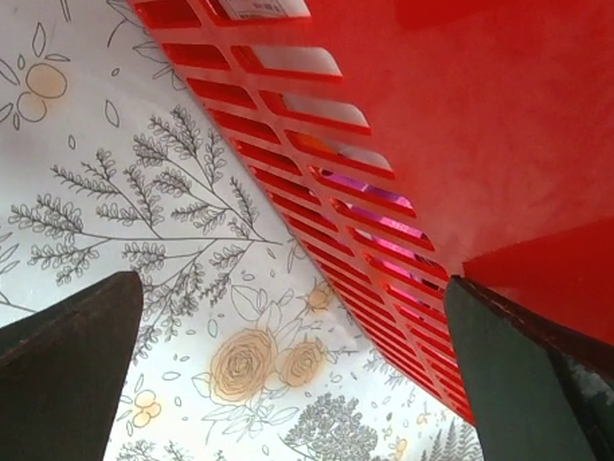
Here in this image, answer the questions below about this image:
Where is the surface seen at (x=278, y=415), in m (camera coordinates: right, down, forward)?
(-0.015, 0.101, 0.288)

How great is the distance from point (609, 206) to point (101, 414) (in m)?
0.114

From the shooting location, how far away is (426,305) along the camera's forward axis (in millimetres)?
197

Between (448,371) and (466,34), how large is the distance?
0.595ft

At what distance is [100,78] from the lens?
0.184 metres

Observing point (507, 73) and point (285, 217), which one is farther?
point (285, 217)

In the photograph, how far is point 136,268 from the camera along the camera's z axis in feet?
0.695

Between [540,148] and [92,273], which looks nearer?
[540,148]

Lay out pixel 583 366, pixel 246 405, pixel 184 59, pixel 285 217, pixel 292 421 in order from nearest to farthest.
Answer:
pixel 583 366 → pixel 184 59 → pixel 285 217 → pixel 246 405 → pixel 292 421

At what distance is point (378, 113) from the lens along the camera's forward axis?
116 millimetres

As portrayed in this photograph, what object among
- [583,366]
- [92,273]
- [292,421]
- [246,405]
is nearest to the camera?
[583,366]

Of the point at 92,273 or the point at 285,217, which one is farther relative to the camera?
the point at 285,217

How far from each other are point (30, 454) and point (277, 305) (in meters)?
0.181

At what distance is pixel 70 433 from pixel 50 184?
0.105 meters

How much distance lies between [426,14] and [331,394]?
0.866ft

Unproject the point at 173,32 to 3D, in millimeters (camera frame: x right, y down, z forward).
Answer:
(-42, -63, 165)

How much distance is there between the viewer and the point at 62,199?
0.187 metres

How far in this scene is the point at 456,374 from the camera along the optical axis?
0.228 meters

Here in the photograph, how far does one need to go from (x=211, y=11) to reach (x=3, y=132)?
8.4cm

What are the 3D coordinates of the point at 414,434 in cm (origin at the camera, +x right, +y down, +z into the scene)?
(7.9, 15.0, 38.9)

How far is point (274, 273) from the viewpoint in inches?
10.27

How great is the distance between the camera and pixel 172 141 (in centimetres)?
20.9

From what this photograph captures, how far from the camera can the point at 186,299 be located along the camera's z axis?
0.231 m
